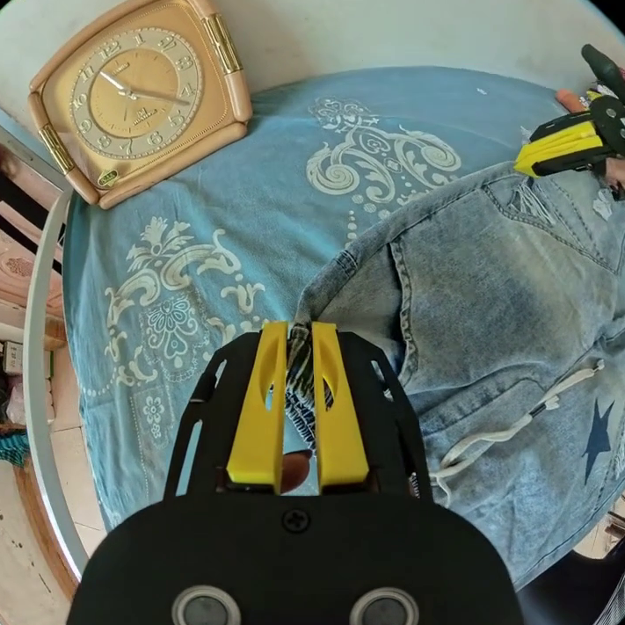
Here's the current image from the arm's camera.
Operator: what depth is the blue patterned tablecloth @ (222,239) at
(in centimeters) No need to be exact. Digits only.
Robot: 32
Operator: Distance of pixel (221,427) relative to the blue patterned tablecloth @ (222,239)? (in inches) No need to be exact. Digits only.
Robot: 12
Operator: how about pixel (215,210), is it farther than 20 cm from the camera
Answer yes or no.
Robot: Yes
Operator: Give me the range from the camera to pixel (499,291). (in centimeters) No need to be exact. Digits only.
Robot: 25
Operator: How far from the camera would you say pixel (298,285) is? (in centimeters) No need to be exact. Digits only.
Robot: 29
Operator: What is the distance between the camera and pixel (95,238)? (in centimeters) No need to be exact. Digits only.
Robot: 37
